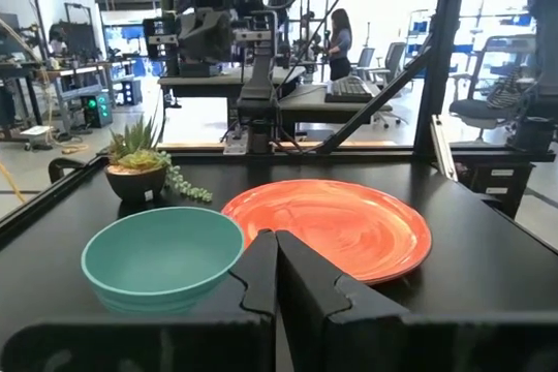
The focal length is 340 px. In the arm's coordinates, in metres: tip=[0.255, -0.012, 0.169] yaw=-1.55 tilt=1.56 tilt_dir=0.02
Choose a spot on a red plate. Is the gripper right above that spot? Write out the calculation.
Red plate: at (358, 225)
Spot straight below the gripper: below the picture
Offset right in the picture ~ 0.142 m
Offset up in the picture ~ 0.321 m
Picture right, in the arm's axes = (cos(yaw), sin(yaw)) = (cos(-1.55), sin(-1.55)) = (0.021, -1.000)
Picture up, in the arm's axes = (-sin(yaw), cos(yaw)) = (1.000, 0.021)
Move = offset right * picture right + offset up * picture up = 0.142 * (0.021, -1.000) + 0.321 * (1.000, 0.021) = (0.324, -0.135) m
New position = tip + move = (0.255, -0.012) + (0.324, -0.135) = (0.579, -0.147) m
Length of the move = sqrt(0.324**2 + (-0.135)**2) = 0.351 m
Lined up (within 0.02 m)? 0.351 >= 0.02, so no
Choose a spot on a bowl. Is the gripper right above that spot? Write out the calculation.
Bowl: at (162, 254)
Spot straight below the gripper: below the picture
Offset right in the picture ~ -0.108 m
Offset up in the picture ~ 0.233 m
Picture right, in the arm's axes = (cos(yaw), sin(yaw)) = (cos(-1.55), sin(-1.55)) = (0.021, -1.000)
Picture up, in the arm's axes = (-sin(yaw), cos(yaw)) = (1.000, 0.021)
Move = offset right * picture right + offset up * picture up = -0.108 * (0.021, -1.000) + 0.233 * (1.000, 0.021) = (0.231, 0.113) m
New position = tip + move = (0.255, -0.012) + (0.231, 0.113) = (0.486, 0.101) m
Length of the move = sqrt(0.231**2 + 0.113**2) = 0.257 m
Lined up (within 0.02 m)? 0.257 >= 0.02, so no
